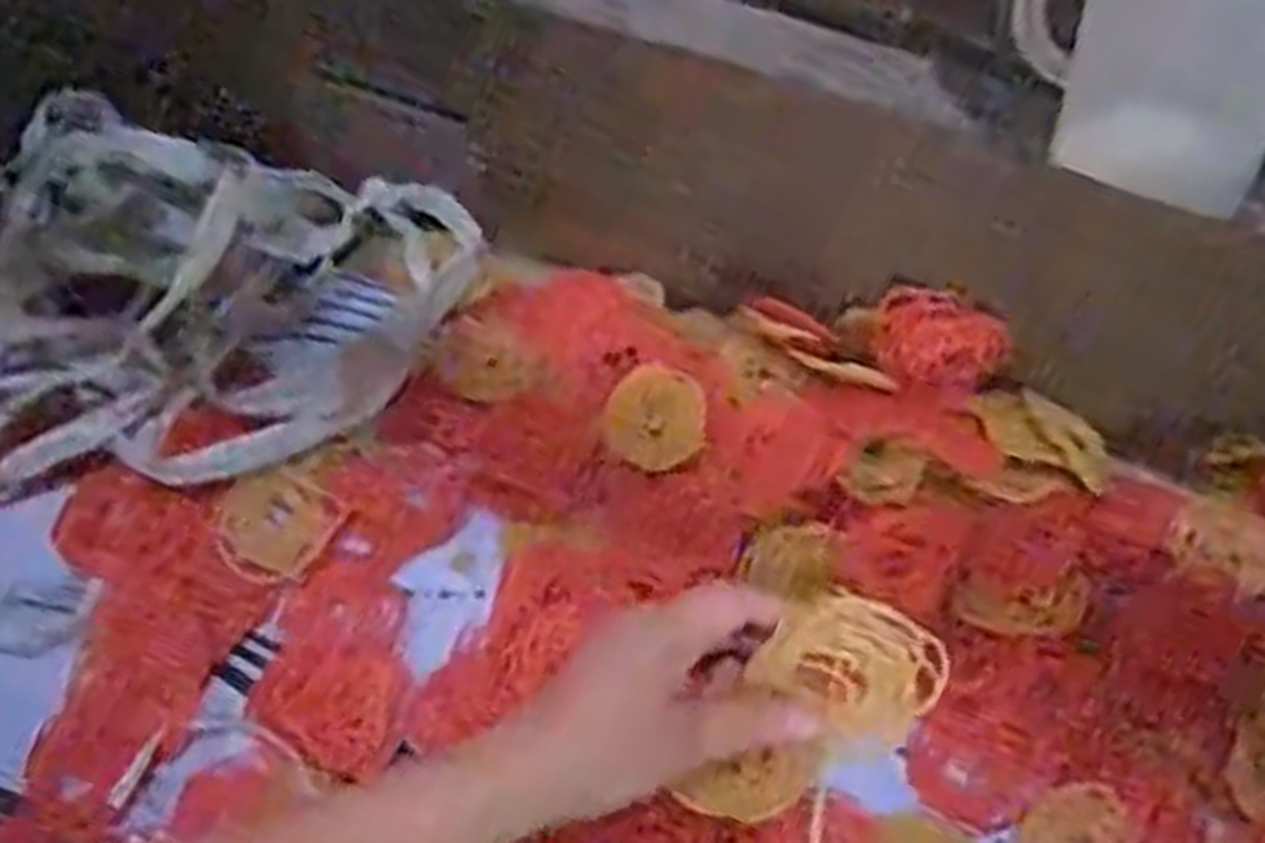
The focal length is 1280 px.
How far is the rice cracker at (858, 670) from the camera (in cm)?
46.4
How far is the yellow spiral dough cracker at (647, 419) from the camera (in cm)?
70.4
